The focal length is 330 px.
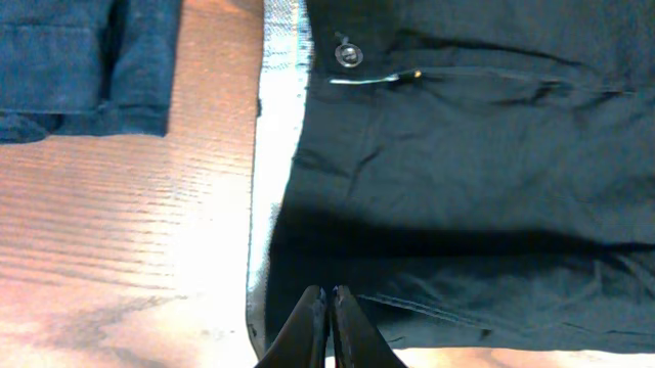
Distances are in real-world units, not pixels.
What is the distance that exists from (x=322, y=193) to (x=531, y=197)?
0.156 metres

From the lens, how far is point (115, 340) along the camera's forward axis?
0.736 ft

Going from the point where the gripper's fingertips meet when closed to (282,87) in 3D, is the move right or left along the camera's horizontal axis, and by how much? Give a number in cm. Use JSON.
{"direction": "left", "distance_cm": 2.8}

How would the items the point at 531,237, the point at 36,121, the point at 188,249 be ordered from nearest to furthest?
the point at 36,121
the point at 188,249
the point at 531,237

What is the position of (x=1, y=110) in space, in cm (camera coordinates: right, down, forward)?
(-16.2, -3.6, 16.2)

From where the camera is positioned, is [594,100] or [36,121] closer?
[36,121]

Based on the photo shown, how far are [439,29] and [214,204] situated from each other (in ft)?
0.596

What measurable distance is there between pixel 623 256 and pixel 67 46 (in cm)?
38.7

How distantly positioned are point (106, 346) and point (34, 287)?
59 millimetres

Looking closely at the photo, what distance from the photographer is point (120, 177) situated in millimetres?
203

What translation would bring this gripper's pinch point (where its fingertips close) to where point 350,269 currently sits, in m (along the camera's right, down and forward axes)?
(0.014, 0.021, 0.121)

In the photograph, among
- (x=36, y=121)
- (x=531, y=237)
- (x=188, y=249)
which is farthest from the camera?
(x=531, y=237)

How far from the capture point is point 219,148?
0.683 ft

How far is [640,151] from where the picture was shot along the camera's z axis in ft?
0.811

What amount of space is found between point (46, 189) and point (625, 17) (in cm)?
39.0

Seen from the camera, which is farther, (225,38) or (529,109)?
(529,109)

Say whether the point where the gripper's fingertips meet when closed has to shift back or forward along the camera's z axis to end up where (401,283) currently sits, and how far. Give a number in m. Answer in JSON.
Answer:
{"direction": "forward", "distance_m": 0.119}

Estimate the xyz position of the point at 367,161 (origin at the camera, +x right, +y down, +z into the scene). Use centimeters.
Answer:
(2.5, -1.6, 21.8)

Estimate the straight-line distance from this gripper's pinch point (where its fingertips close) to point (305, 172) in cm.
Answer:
12.7

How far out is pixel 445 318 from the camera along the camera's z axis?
0.224m

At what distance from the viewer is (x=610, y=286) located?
0.243 m

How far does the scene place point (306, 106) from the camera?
0.207 m

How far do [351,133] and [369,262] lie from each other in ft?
0.284

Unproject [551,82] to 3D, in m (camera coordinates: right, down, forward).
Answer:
(0.151, -0.070, 0.225)

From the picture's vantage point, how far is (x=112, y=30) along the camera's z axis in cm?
17.2

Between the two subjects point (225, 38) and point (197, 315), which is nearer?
point (225, 38)

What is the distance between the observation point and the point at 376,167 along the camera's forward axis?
0.220 m
